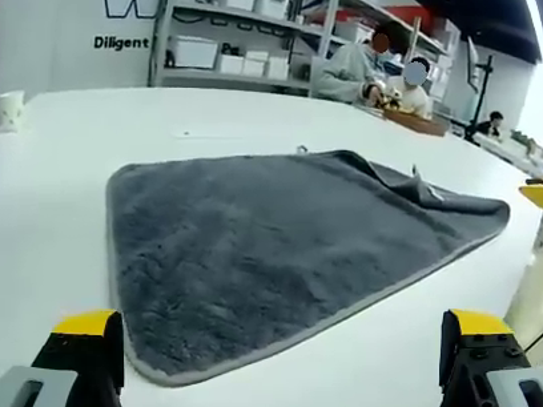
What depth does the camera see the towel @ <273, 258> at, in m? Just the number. 0.266
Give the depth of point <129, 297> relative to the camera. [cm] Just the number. 18.8
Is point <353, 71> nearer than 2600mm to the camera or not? yep
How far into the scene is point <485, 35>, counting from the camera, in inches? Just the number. 141.2
